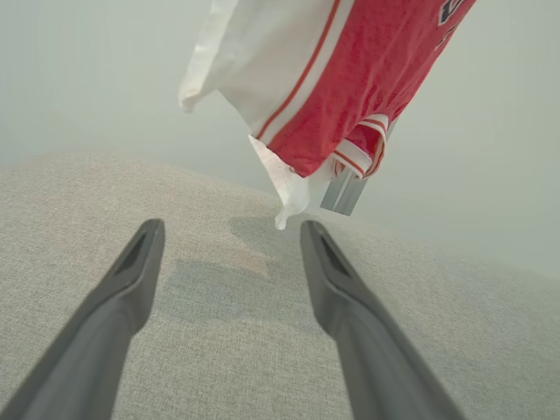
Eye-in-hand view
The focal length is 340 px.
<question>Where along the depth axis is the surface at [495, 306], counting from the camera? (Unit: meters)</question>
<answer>The distance between the lens and the surface at [495, 306] is 0.431 meters.</answer>
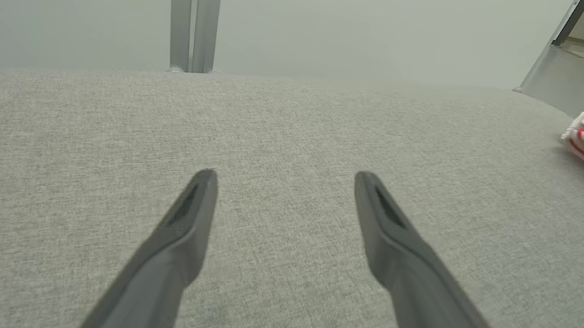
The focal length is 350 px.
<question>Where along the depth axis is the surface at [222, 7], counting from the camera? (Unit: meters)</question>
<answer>The distance between the lens and the surface at [222, 7] is 0.583 meters.</answer>
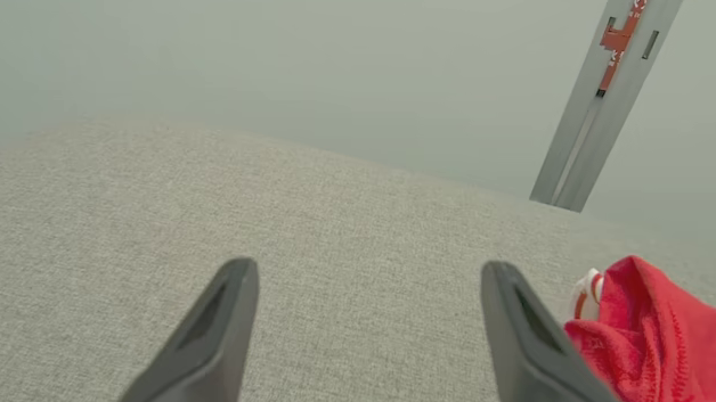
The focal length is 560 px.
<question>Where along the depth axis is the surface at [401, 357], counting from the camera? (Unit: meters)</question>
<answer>The distance between the lens and the surface at [401, 357] is 0.275 meters.</answer>
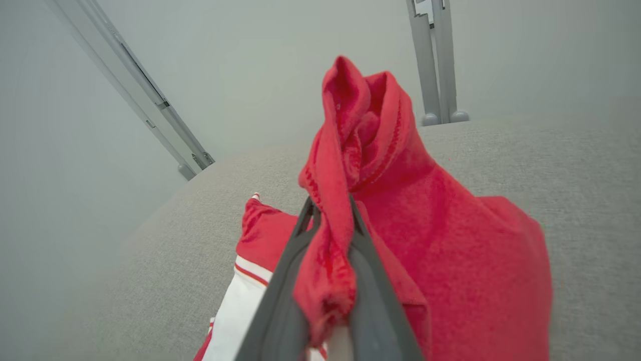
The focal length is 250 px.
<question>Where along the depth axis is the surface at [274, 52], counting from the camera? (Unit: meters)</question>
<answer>The distance between the lens and the surface at [274, 52] is 0.706 meters.</answer>
